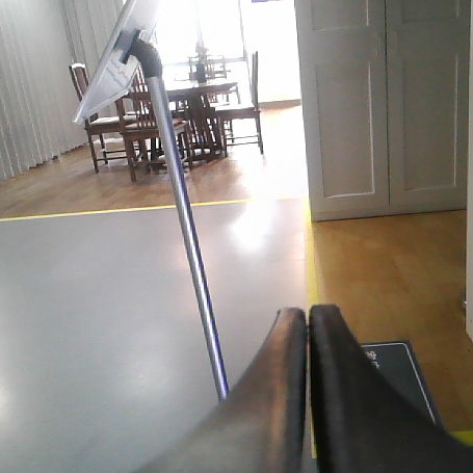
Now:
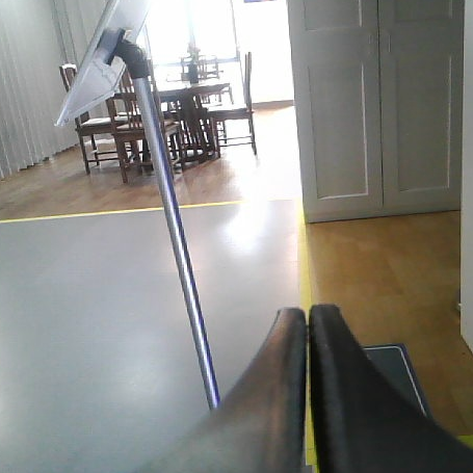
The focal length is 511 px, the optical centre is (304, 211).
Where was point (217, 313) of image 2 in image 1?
[225, 309]
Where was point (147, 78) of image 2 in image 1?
[159, 77]
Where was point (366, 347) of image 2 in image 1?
[372, 344]
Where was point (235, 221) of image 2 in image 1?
[242, 220]
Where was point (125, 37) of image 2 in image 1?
[140, 37]
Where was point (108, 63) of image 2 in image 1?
[124, 62]
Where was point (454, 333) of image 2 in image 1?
[460, 330]
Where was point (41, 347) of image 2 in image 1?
[51, 342]
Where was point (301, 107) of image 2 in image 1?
[308, 107]
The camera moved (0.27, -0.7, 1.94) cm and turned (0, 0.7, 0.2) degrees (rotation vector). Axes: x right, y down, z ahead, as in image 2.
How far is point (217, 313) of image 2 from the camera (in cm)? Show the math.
Match in image 1: (225, 309)
Lens distortion: small
With the camera's turn undone = (225, 309) rotated by (0, -0.7, -0.2) degrees = (219, 309)
Disparity in y = 309 − 313 = -4 px, too small to triangulate
Estimated depth ≈ 213.6 cm
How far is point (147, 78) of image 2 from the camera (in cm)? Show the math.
Match in image 1: (159, 77)
Lens distortion: small
With the camera's turn undone = (159, 77) rotated by (0, -0.7, -0.2) degrees = (152, 77)
Disparity in x = 152 − 147 = 5 px, too small to triangulate
Estimated depth ≈ 82.2 cm
